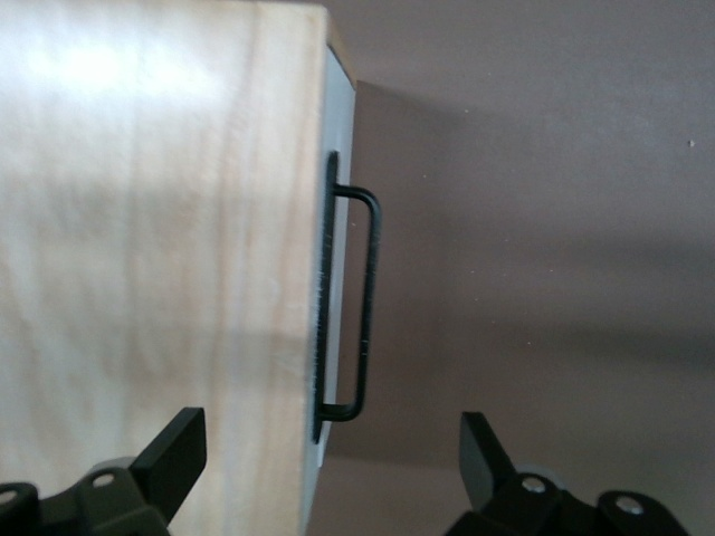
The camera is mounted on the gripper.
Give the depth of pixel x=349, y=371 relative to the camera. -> 474 mm
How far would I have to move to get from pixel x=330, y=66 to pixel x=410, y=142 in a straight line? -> 201 mm
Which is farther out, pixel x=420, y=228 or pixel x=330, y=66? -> pixel x=420, y=228
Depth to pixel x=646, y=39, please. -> 377 mm
